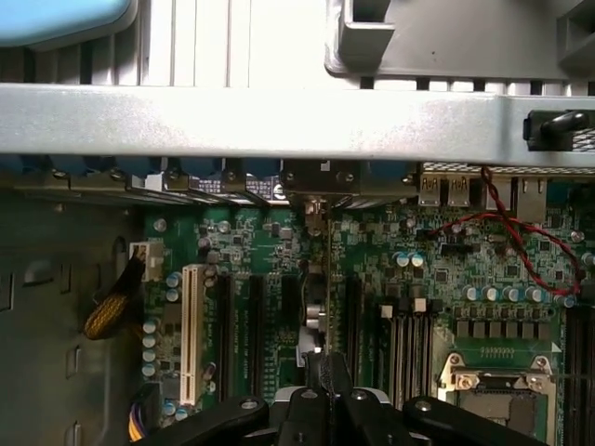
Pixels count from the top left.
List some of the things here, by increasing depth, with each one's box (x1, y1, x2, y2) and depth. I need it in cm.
blue plastic object: [369, 161, 408, 179]; 11.8 cm
white PCI slot: [179, 265, 205, 405]; 22.6 cm
black memory slot: [403, 315, 418, 402]; 23.2 cm
black memory slot: [389, 314, 407, 409]; 23.3 cm
black memory slot: [420, 314, 434, 396]; 23.3 cm
black memory slot: [248, 275, 266, 396]; 23.3 cm
black memory slot: [345, 276, 362, 386]; 23.4 cm
black memory slot: [564, 307, 595, 446]; 23.4 cm
black memory slot: [217, 275, 234, 401]; 23.5 cm
green computer motherboard: [143, 205, 575, 446]; 23.6 cm
gray plastic tray: [325, 0, 595, 81]; 24.8 cm

